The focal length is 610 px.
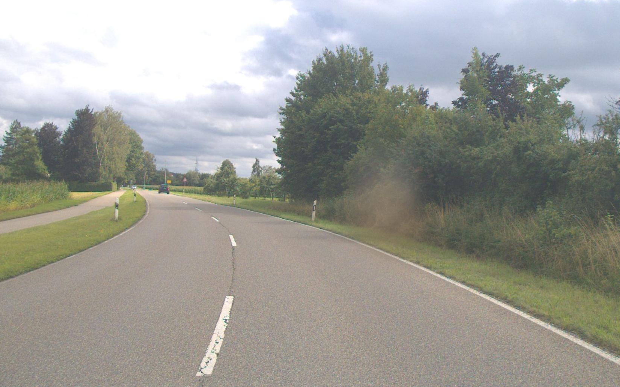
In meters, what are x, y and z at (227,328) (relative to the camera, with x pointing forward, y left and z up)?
(7.01, 0.95, -1.48)

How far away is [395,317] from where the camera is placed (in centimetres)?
754

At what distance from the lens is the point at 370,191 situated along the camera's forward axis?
89.3 ft

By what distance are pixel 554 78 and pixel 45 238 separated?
99.4ft

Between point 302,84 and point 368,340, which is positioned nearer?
point 368,340

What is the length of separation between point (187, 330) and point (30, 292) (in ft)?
12.1

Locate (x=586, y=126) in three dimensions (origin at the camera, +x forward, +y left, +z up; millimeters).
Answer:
(16210, -7427, 1708)

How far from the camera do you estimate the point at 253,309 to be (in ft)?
26.1

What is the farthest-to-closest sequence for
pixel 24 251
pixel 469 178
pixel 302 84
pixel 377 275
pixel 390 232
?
1. pixel 302 84
2. pixel 390 232
3. pixel 469 178
4. pixel 24 251
5. pixel 377 275

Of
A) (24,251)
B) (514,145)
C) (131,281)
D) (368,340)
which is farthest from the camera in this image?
(514,145)

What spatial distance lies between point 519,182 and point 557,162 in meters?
2.70

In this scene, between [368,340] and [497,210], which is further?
[497,210]

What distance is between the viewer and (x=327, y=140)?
38832 millimetres

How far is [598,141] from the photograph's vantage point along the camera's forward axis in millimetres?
12774

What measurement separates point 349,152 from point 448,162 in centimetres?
1657

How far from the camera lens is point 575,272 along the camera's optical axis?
10.9 metres

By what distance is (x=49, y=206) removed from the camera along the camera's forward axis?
4200 cm

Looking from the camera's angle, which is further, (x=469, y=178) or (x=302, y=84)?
(x=302, y=84)

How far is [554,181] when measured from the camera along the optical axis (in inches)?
626

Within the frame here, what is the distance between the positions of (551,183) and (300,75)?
32355 mm

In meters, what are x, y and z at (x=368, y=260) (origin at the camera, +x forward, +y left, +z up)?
(13.57, -1.32, -1.44)

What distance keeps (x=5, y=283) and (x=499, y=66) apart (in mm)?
32521

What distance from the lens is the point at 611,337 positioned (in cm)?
615
